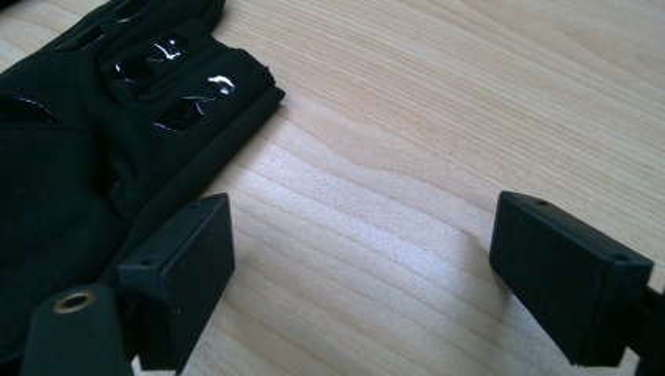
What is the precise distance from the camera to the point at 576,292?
63 millimetres

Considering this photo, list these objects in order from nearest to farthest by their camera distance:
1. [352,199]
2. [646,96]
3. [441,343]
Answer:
[441,343] → [352,199] → [646,96]

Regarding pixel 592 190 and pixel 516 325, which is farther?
pixel 592 190

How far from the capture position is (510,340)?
0.095m

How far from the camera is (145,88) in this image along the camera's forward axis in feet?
0.406

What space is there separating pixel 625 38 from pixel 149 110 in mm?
199

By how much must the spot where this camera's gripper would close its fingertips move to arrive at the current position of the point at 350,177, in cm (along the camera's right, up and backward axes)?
(-0.2, 1.2, -0.8)

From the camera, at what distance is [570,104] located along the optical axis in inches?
5.37

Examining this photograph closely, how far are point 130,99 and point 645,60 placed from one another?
209 mm

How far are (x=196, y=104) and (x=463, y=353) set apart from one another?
0.116 meters

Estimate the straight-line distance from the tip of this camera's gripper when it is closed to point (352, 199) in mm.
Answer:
6

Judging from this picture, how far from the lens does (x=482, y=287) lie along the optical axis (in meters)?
0.103

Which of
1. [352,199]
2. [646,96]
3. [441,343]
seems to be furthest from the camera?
[646,96]

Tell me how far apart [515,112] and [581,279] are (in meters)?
0.091

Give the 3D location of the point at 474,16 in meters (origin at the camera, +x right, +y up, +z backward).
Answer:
(0.069, 0.083, -0.162)

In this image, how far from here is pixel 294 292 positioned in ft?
0.331

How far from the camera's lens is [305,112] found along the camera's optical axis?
0.134 meters

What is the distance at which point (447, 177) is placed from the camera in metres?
0.121

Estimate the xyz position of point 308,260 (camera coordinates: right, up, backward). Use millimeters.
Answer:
(-7, -22, -105)

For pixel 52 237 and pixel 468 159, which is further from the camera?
pixel 468 159

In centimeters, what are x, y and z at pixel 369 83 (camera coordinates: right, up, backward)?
(1.6, 4.4, -14.2)

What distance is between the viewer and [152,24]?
13.6 cm

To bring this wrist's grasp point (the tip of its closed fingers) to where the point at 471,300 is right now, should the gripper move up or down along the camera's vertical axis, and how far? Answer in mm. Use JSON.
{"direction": "down", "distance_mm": 25}

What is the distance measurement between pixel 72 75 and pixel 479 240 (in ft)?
0.469

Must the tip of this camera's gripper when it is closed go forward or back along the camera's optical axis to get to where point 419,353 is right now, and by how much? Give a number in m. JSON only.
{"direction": "back", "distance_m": 0.019}

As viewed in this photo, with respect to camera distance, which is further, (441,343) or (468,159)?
(468,159)

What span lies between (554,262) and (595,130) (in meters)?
0.092
